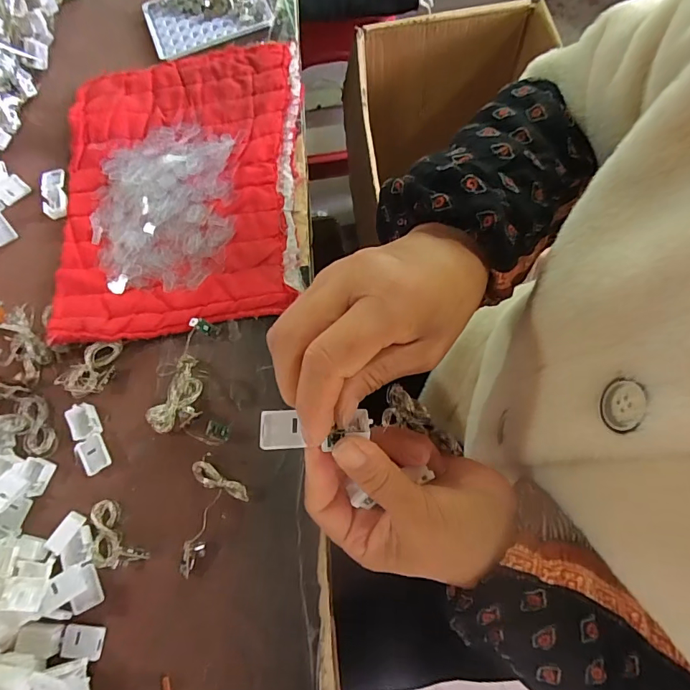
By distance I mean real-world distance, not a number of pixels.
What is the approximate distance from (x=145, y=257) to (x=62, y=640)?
29.4 centimetres

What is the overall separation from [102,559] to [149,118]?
0.41 metres

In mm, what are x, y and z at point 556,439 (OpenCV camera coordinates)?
(110, 49, 231)

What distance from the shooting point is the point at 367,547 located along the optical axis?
0.24 m

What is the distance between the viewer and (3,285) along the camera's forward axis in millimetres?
403

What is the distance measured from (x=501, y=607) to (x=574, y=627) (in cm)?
3.6

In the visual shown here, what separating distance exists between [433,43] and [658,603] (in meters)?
0.90

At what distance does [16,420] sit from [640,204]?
446 mm

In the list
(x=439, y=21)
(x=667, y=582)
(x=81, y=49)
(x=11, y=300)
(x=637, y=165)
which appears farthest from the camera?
(x=439, y=21)

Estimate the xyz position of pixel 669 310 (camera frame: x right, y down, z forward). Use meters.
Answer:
(0.130, -0.014, 0.177)

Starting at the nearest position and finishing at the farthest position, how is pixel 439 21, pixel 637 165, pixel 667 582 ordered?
pixel 667 582 < pixel 637 165 < pixel 439 21

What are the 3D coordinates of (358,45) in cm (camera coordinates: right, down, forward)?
(2.4, -52.1, 77.2)

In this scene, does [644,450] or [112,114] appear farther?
[112,114]

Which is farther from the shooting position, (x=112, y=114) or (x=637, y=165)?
(x=112, y=114)

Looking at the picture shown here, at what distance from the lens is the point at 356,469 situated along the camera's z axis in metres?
0.22

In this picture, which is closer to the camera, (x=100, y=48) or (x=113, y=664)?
(x=113, y=664)

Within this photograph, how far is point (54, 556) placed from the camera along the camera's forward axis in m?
0.31

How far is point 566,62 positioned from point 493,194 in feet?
0.50

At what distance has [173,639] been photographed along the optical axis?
300mm

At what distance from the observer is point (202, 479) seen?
33.3 cm

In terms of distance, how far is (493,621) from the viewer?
0.22 metres

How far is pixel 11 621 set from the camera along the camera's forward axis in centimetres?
28.8

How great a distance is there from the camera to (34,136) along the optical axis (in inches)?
18.26
